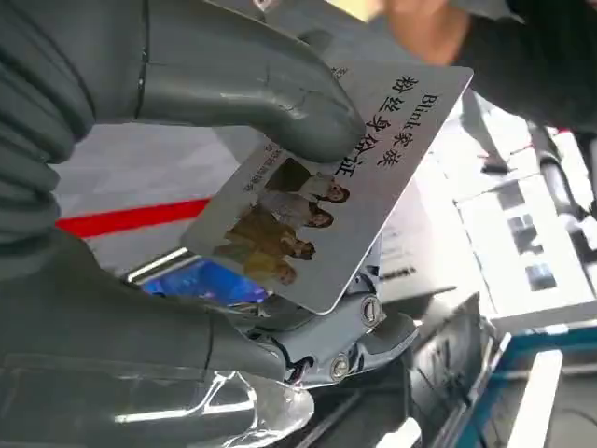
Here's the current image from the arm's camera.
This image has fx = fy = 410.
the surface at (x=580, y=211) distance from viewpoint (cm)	157
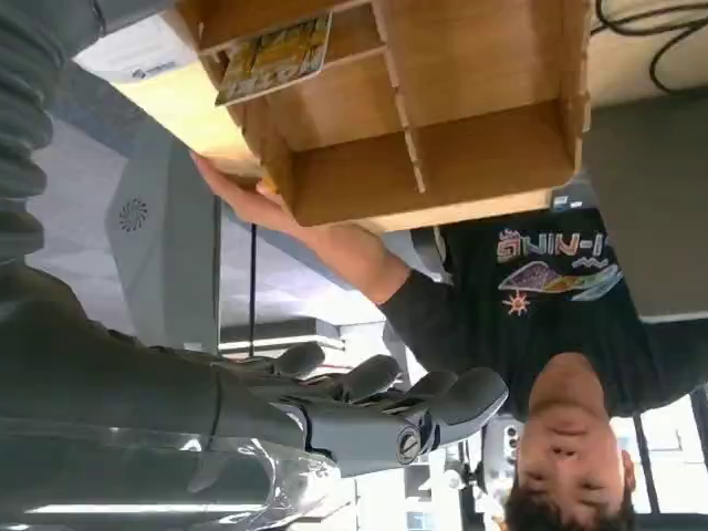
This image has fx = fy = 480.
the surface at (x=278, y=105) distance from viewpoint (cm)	33
